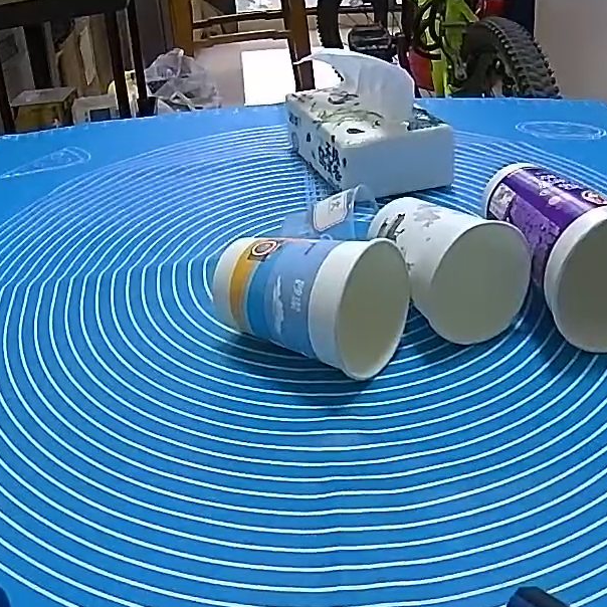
The move from the blue cup at (x=312, y=305) to the purple cup at (x=583, y=269) in camera left/right, up/down and forward/back is 13.7 cm to the right, 2.1 cm up and 0.1 cm forward.
the location of the white cup at (x=452, y=269) relative to the tissue box at (x=372, y=144), in camera left/right, up/down, forward/back: 1.7 cm to the right, 11.7 cm down and 13.9 cm back
